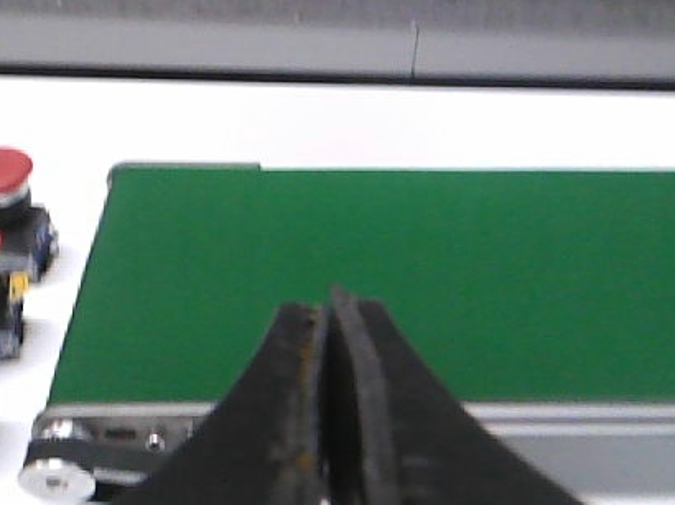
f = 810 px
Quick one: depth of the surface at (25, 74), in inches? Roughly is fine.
24 inches
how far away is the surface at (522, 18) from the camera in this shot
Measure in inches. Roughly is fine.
22 inches
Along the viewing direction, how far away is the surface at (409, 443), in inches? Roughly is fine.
3 inches
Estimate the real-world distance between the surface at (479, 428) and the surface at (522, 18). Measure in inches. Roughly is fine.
21 inches
